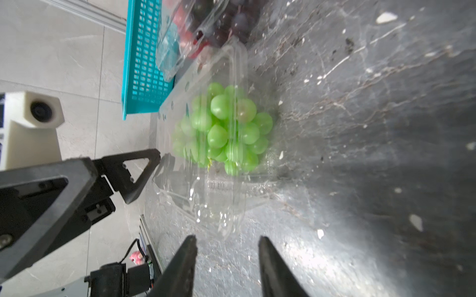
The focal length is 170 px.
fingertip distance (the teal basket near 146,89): 38.6 cm
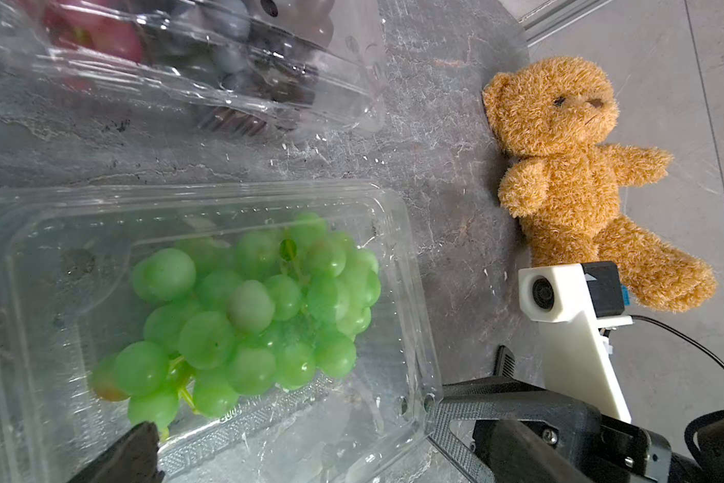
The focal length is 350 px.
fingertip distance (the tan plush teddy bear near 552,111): 41.9 cm
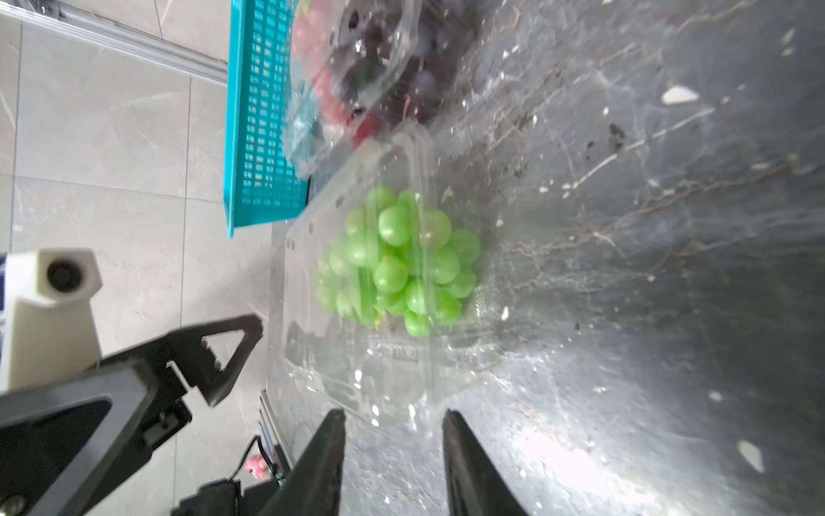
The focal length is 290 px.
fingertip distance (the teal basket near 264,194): 37.5 cm
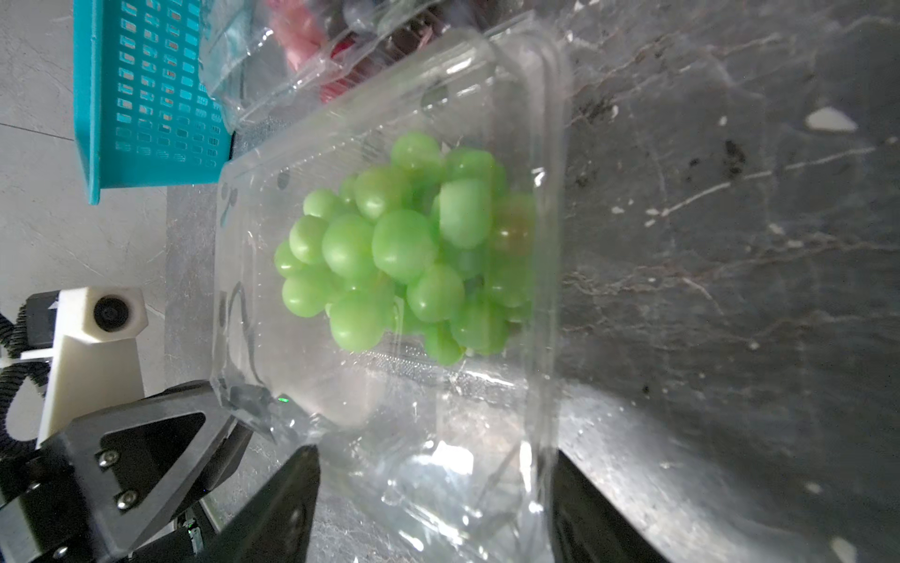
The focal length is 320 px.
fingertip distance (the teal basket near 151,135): 34.7 cm
